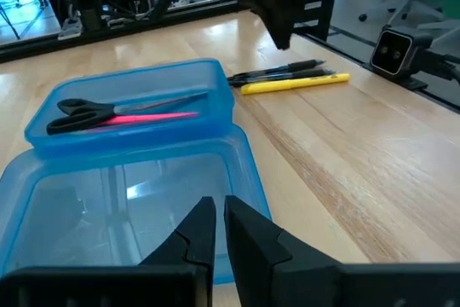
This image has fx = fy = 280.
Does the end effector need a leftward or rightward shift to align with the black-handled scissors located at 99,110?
Left
